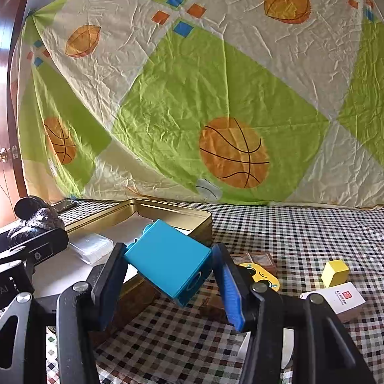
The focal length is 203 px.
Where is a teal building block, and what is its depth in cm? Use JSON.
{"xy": [168, 262], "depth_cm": 10.0}
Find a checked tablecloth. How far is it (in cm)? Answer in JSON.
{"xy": [314, 232], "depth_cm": 30.4}
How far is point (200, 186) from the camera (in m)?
0.484
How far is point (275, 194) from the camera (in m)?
0.418
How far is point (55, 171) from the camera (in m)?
0.610
